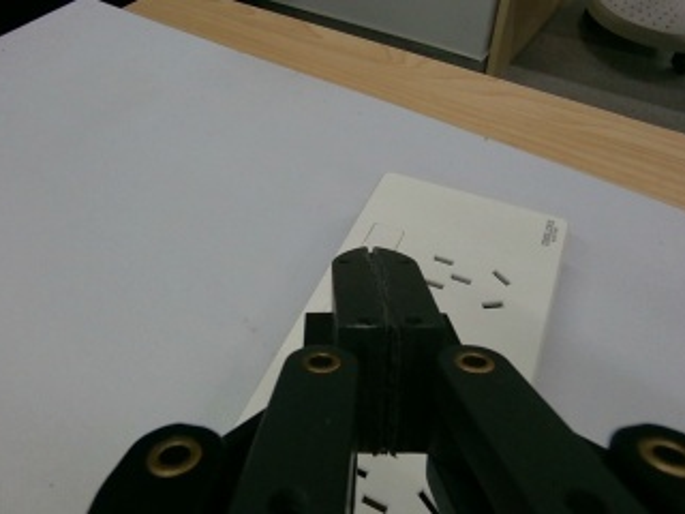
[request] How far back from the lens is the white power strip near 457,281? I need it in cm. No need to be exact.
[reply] 18 cm
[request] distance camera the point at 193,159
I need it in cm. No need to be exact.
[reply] 27 cm
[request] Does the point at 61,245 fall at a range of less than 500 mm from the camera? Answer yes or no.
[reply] yes
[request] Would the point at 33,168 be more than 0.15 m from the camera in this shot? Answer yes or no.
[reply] yes
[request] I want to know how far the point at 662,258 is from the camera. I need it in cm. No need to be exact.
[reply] 22 cm
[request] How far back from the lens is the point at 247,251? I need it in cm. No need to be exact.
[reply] 23 cm
